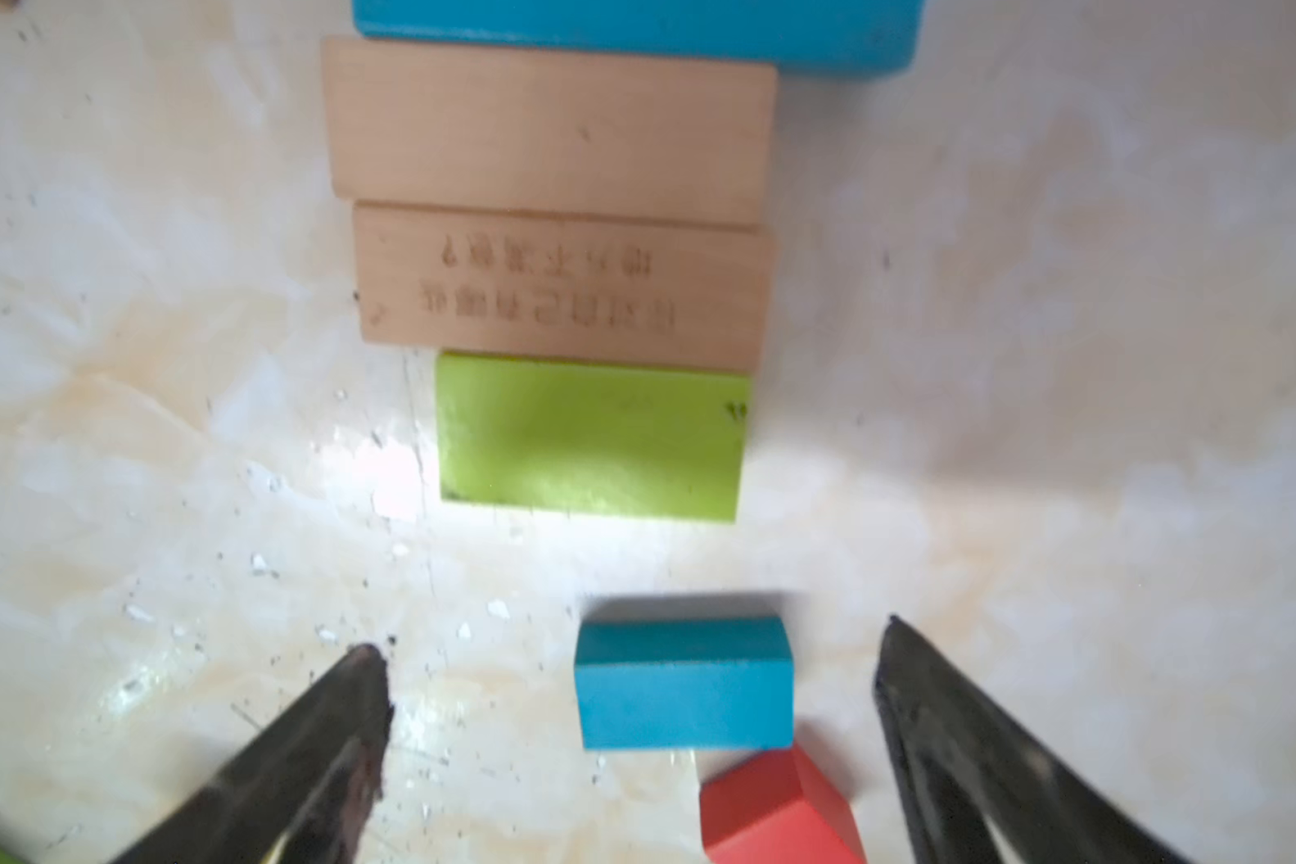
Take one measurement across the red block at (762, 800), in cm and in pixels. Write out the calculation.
Physical size ≈ 3.9 cm
Endpoints: (700, 800), (846, 800)
Size in the image = 846 - 700 = 146 px
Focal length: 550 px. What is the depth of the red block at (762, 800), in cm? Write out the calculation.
Distance = focal length × physical size / size in the image = 550 × 3.9 / 146 = 14.7 cm
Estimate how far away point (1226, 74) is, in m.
0.099
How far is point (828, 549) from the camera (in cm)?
13.0
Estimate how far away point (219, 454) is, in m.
0.129
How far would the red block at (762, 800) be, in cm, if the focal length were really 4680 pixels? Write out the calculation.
Distance = focal length × physical size / size in the image = 4680 × 3.9 / 146 = 125.0 cm
